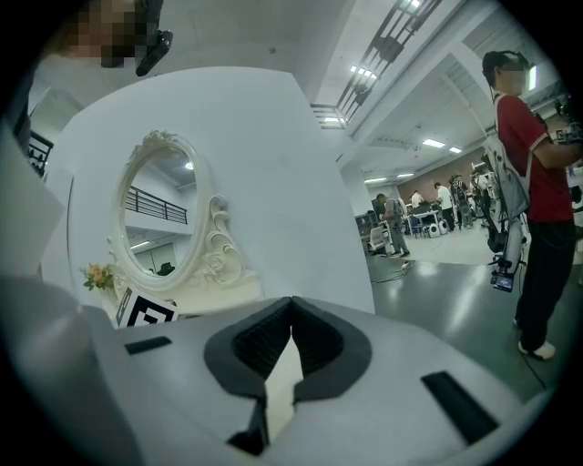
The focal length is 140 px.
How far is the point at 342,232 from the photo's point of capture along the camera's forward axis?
1.800ft

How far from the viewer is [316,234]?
527 millimetres

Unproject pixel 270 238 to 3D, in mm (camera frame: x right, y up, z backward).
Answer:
(-80, -27, -496)

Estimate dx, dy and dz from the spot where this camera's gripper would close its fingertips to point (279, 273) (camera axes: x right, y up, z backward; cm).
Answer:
(-3.9, -10.3, -38.0)

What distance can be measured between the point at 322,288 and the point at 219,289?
0.38 meters

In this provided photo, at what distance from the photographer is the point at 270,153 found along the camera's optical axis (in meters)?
0.53

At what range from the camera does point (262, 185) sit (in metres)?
0.51

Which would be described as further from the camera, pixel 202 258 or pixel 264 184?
pixel 264 184

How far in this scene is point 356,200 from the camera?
3536 mm

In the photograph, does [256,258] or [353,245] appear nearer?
[256,258]

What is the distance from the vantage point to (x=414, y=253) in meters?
2.42

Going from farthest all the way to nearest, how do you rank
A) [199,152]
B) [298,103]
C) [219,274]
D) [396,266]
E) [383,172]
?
[383,172]
[396,266]
[298,103]
[199,152]
[219,274]

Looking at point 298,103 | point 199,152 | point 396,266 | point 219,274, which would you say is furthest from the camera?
point 396,266

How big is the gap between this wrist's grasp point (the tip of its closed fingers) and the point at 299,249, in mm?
404

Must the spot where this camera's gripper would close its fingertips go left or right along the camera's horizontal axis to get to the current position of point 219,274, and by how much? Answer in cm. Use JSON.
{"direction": "left", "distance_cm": 23.1}

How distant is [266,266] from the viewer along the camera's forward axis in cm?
48.2

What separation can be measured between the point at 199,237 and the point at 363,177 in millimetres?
4480

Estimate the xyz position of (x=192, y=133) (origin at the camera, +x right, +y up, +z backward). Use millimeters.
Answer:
(-446, 438, -460)

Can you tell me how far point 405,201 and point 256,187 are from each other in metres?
5.51

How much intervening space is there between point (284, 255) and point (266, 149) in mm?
441

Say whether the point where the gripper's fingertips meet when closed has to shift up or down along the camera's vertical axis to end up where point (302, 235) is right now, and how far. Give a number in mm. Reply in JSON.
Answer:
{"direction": "up", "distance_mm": 35}

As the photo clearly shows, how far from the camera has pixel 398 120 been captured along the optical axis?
1685 millimetres

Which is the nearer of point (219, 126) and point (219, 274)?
point (219, 274)

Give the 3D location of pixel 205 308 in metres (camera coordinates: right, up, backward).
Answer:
(-0.226, -0.203, -0.297)

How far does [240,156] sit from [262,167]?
10.4 centimetres

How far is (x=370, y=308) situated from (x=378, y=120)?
2.71 meters

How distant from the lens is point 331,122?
240.9 cm
